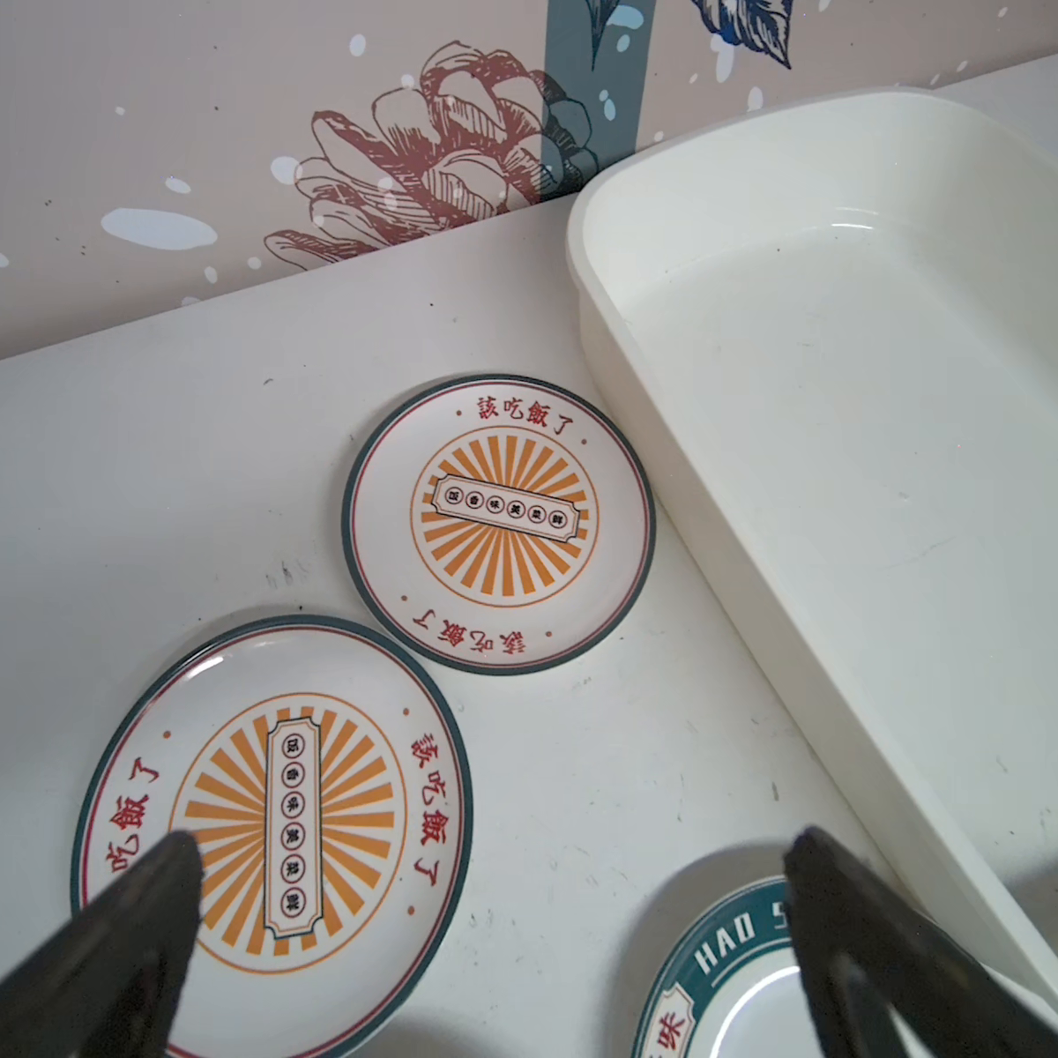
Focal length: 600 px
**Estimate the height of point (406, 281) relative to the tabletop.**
0.0 inches

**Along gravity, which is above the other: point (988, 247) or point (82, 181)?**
point (82, 181)

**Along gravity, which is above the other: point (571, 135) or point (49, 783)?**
point (571, 135)

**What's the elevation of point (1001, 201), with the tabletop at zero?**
2.4 inches

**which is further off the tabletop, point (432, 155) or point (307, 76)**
point (307, 76)

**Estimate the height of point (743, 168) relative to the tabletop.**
2.5 inches

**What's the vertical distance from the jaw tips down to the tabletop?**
8.5 inches

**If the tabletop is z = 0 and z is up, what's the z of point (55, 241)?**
2.2 inches

